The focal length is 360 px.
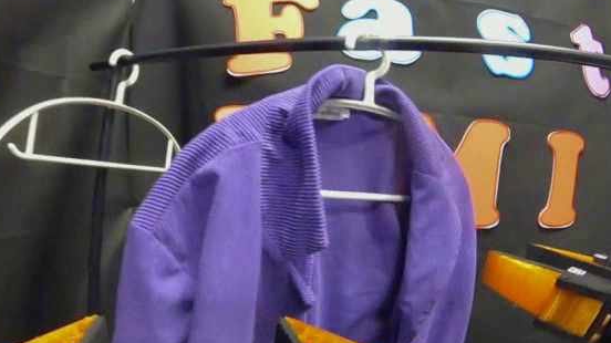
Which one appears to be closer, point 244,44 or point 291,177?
point 291,177

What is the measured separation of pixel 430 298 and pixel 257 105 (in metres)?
0.27

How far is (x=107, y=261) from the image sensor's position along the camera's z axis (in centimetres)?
78.9

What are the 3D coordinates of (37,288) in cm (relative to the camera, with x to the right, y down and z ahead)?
(-51.9, 28.8, 52.8)

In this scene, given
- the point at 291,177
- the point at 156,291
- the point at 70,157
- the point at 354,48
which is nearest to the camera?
the point at 156,291

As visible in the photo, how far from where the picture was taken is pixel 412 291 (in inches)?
12.91

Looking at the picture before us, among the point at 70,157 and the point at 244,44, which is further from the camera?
the point at 70,157

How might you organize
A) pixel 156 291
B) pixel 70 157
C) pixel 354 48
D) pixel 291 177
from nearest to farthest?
pixel 156 291 → pixel 291 177 → pixel 354 48 → pixel 70 157

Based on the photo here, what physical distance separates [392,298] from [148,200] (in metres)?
0.29

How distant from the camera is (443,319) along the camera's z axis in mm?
382

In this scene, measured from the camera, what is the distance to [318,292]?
1.158 ft

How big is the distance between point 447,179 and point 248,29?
2.477 feet

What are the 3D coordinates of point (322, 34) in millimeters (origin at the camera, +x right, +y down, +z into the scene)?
(64, -399, 869)

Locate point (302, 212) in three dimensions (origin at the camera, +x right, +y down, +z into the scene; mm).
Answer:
(-1, 35, 263)

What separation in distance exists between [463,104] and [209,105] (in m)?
0.68

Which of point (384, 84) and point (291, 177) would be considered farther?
point (384, 84)

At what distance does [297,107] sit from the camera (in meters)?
0.27

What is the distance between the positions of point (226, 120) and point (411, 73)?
28.75 inches

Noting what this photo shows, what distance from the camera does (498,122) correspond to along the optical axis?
85.6 centimetres

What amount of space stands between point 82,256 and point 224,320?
2.224 ft

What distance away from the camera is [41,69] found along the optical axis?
52.8 cm

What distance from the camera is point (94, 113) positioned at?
2.489 ft

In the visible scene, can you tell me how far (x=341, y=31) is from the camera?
0.87m
